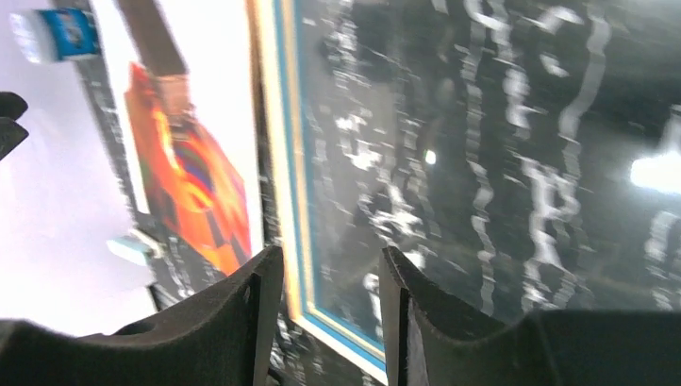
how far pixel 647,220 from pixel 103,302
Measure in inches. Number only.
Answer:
32.6
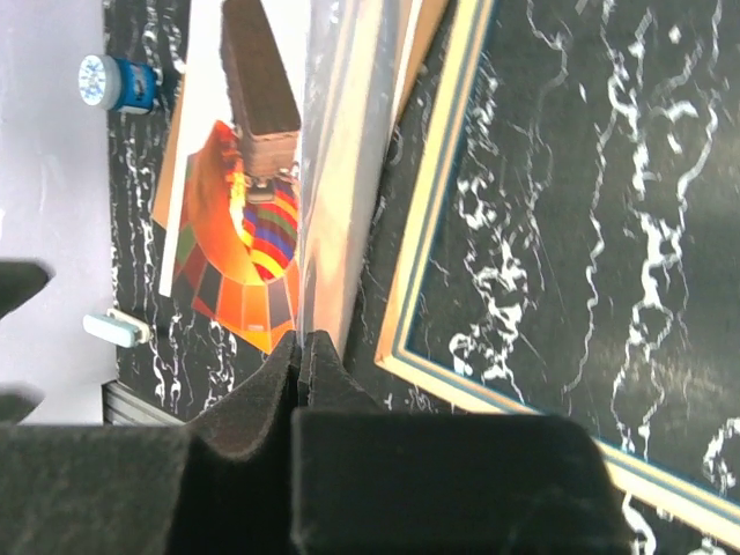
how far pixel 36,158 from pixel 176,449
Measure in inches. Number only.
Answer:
30.7
